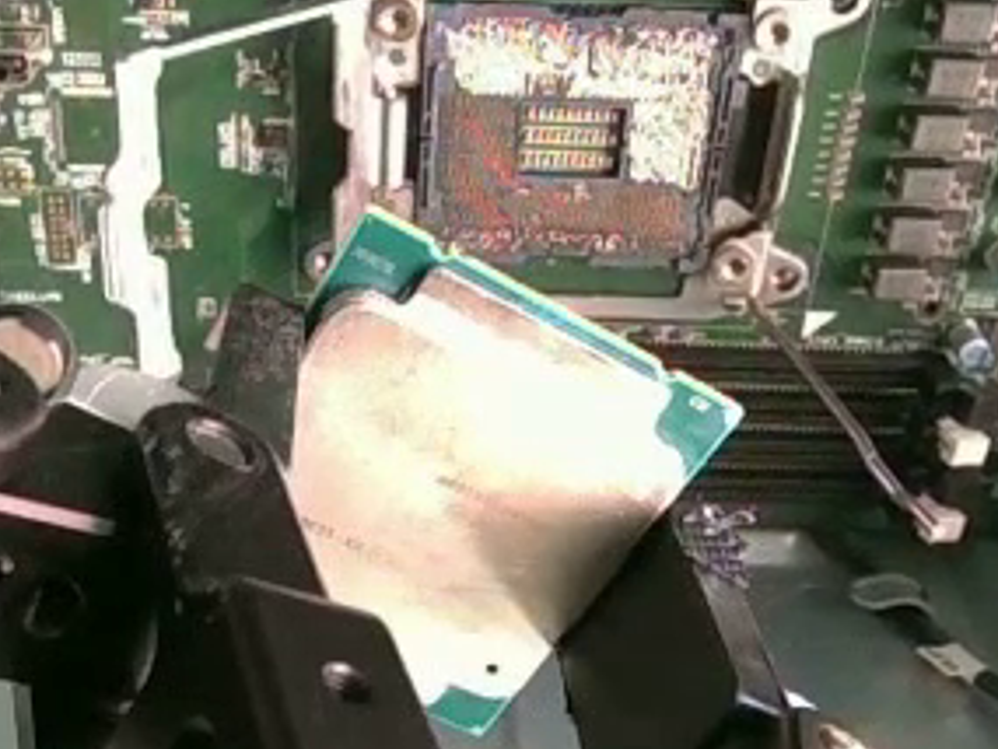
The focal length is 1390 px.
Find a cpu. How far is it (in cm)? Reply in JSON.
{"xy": [460, 477], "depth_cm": 14.4}
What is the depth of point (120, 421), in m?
0.122
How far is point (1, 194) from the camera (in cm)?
27.9
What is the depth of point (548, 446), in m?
0.142
